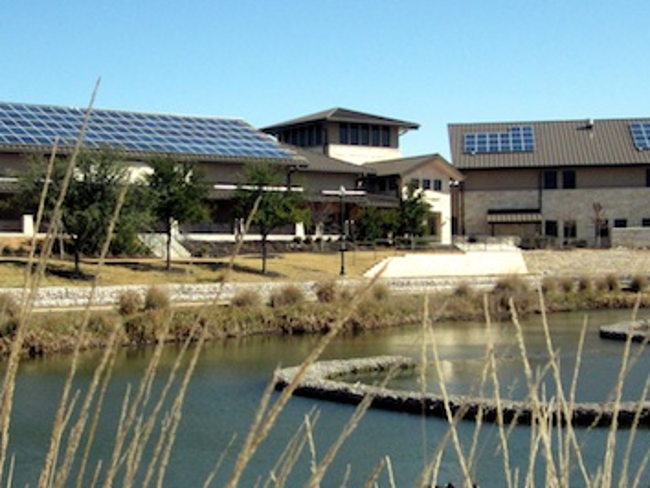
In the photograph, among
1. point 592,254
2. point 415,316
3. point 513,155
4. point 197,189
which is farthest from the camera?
point 513,155

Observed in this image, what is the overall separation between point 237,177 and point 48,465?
1549 inches

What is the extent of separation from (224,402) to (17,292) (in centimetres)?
850

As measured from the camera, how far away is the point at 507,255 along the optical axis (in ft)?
132

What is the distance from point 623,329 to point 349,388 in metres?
8.74

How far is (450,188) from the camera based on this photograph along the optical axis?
167ft

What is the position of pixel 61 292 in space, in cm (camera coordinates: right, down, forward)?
(-604, 112, 2561)

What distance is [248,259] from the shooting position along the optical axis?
121ft

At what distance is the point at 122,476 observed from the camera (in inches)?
385

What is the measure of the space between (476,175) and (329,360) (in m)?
36.4

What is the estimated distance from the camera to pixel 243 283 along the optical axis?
29.1 meters

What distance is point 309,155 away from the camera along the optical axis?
46284 mm

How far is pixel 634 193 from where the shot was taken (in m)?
53.1

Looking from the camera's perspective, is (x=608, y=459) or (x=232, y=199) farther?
(x=232, y=199)

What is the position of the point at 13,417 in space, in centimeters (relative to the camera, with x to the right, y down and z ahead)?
(-392, 219, 1399)

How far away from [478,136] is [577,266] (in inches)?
713

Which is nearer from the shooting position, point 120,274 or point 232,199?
point 120,274

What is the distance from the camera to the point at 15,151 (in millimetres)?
36017

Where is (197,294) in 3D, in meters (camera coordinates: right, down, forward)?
(-3.01, 1.19, 26.42)

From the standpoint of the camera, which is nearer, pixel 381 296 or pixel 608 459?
pixel 608 459

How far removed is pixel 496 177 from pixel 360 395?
4166 cm

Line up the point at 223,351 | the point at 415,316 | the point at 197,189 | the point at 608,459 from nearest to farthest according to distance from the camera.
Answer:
1. the point at 608,459
2. the point at 223,351
3. the point at 415,316
4. the point at 197,189

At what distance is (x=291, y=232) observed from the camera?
42314 mm
